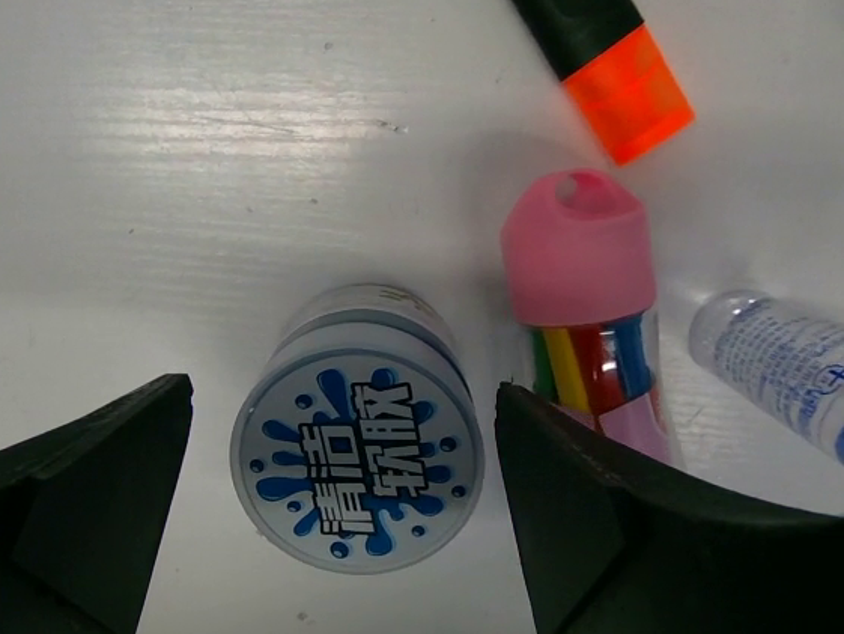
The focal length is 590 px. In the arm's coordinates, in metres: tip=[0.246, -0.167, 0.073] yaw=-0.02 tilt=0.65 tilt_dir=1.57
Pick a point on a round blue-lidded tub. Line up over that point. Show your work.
Round blue-lidded tub: at (357, 451)
Spot straight below the gripper: (338, 393)
Offset right in the image ≈ 0.005 m
Offset up in the image ≈ -0.012 m
Image right, in the arm's axes = (cos(yaw), sin(yaw)) = (cos(-0.02), sin(-0.02)) = (1.000, -0.020)
Image up, in the arm's axes = (-sin(yaw), cos(yaw)) = (0.020, 1.000)
Move = offset right × image right + offset up × image up = 0.005 × (1.000, -0.020) + (-0.012) × (0.020, 1.000) = (0.005, -0.012) m
New position = tip + move = (0.246, -0.167) + (0.005, -0.012) = (0.251, -0.179) m
Distance to move = √(0.005² + (-0.012)²) = 0.013 m
Lined up before the move (within 0.02 m)? 0.013 < 0.02, so yes
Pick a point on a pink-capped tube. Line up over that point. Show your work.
Pink-capped tube: at (579, 276)
Spot straight below the gripper: (338, 393)
Offset right in the image ≈ 0.065 m
Offset up in the image ≈ 0.027 m
Image right, in the arm's axes = (cos(yaw), sin(yaw)) = (cos(-0.02), sin(-0.02)) = (1.000, -0.020)
Image up, in the arm's axes = (-sin(yaw), cos(yaw)) = (0.020, 1.000)
Move = offset right × image right + offset up × image up = 0.065 × (1.000, -0.020) + 0.027 × (0.020, 1.000) = (0.066, 0.026) m
New position = tip + move = (0.246, -0.167) + (0.066, 0.026) = (0.312, -0.141) m
Distance to move = √(0.066² + 0.026²) = 0.071 m
Lined up before the move (within 0.02 m)? 0.071 ≥ 0.02, so no
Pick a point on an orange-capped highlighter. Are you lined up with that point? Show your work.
Orange-capped highlighter: at (605, 50)
Spot straight below the gripper: (338, 393)
Offset right in the image ≈ 0.074 m
Offset up in the image ≈ 0.090 m
Image right, in the arm's axes = (cos(yaw), sin(yaw)) = (cos(-0.02), sin(-0.02)) = (1.000, -0.020)
Image up, in the arm's axes = (-sin(yaw), cos(yaw)) = (0.020, 1.000)
Move = offset right × image right + offset up × image up = 0.074 × (1.000, -0.020) + 0.090 × (0.020, 1.000) = (0.076, 0.089) m
New position = tip + move = (0.246, -0.167) + (0.076, 0.089) = (0.322, -0.078) m
Distance to move = √(0.076² + 0.089²) = 0.117 m
Lined up (within 0.02 m)? 0.117 ≥ 0.02, so no
